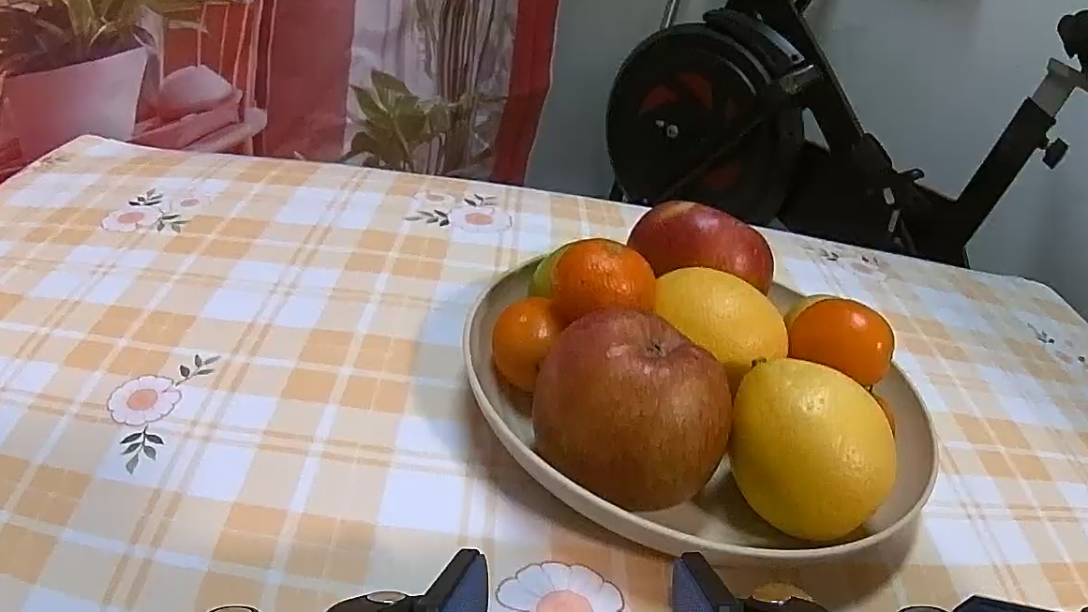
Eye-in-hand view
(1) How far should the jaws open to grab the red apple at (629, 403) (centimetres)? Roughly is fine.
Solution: About 6 centimetres, judging by the image.
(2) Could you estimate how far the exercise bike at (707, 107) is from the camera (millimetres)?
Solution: Somewhere near 1290 millimetres.
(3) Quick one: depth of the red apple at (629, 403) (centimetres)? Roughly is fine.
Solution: The depth is 21 centimetres.
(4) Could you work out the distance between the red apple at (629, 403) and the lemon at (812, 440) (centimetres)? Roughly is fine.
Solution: They're about 6 centimetres apart.
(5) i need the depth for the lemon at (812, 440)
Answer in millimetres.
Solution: About 210 millimetres.
